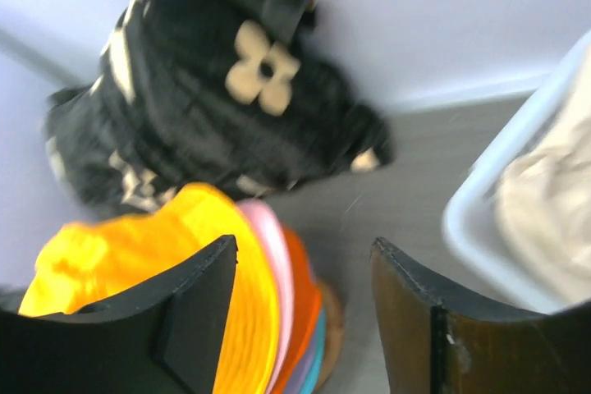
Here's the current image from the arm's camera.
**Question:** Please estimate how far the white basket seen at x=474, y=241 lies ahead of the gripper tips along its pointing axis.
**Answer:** 6.2cm

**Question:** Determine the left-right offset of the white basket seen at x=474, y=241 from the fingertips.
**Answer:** right 12.6cm

